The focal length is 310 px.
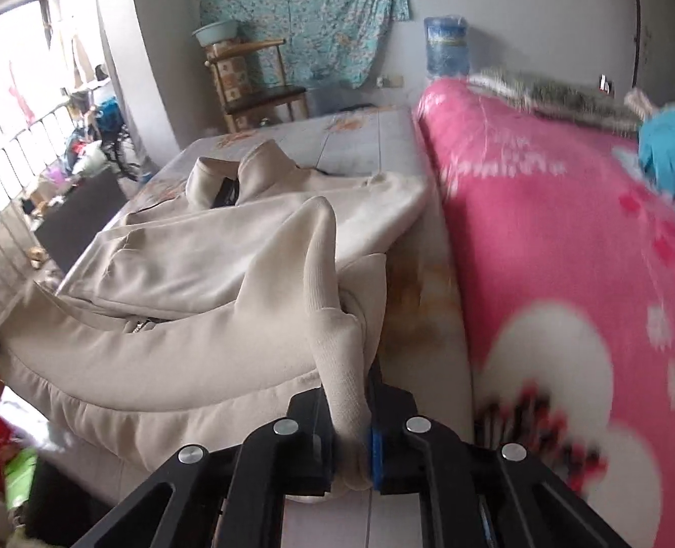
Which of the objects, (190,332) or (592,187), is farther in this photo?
(592,187)

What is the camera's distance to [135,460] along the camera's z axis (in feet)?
0.476

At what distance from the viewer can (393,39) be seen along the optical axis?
149.4 centimetres

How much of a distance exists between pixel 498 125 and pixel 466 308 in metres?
0.372

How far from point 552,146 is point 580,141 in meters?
0.112

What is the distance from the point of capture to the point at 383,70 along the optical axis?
1.653 m

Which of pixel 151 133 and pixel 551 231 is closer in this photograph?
pixel 551 231

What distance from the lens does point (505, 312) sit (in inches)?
7.86

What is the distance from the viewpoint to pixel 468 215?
0.986ft

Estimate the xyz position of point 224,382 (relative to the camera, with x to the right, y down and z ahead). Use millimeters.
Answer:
(-73, 69, 181)

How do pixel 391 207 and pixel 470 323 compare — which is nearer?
pixel 470 323

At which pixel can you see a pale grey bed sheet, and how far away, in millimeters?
(368, 134), 526 millimeters

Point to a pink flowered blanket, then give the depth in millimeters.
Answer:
[581,271], 194 millimeters

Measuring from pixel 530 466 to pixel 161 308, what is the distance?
11.15 inches

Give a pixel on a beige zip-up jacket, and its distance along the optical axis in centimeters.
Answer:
[231, 261], 29.2 centimeters

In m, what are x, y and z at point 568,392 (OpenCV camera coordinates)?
(0.136, 0.068, 0.136)

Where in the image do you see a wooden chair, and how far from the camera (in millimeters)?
(262, 94), 1400 millimeters

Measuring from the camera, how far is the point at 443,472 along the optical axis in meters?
0.055

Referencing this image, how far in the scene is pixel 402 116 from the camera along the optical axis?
58.2 cm

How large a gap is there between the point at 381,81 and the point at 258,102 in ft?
2.820

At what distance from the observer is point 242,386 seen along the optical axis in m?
0.178
